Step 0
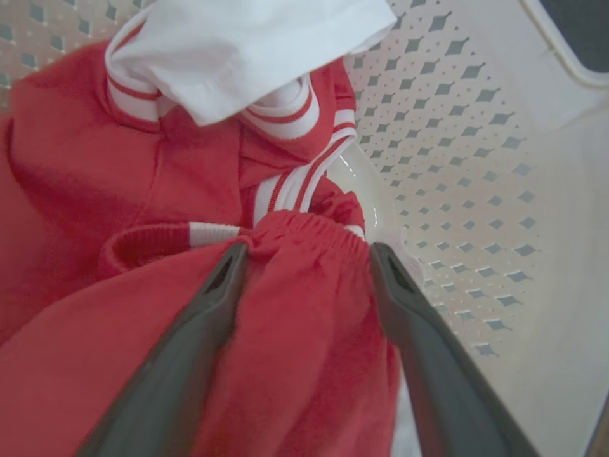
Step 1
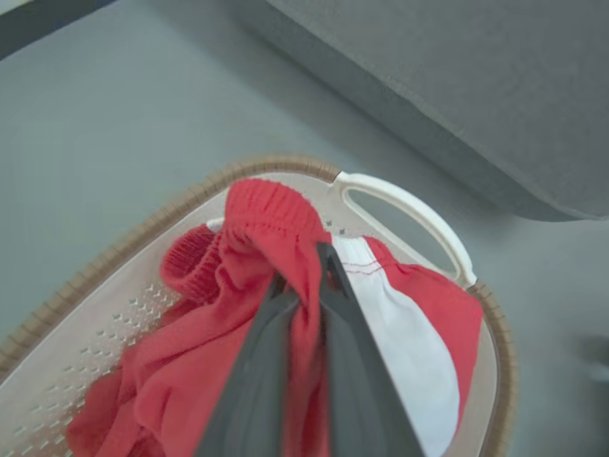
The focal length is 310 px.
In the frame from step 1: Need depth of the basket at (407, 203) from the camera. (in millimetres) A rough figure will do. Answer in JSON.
{"result_mm": 190}
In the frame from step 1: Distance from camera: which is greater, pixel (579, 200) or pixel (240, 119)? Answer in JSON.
{"result": "pixel (240, 119)"}
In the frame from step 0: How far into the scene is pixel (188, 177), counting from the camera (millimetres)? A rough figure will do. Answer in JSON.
{"result_mm": 137}
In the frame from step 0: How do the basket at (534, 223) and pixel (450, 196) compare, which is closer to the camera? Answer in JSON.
{"result": "basket at (534, 223)"}
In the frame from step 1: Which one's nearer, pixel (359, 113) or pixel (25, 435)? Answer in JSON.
{"result": "pixel (25, 435)"}
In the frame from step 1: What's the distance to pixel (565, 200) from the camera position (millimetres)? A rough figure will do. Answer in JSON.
{"result_mm": 274}
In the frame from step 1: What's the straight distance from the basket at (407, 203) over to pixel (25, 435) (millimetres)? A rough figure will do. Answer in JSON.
{"result_mm": 281}
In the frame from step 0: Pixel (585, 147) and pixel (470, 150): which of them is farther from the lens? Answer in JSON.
{"result": "pixel (470, 150)"}
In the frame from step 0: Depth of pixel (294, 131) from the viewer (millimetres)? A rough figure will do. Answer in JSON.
{"result_mm": 131}
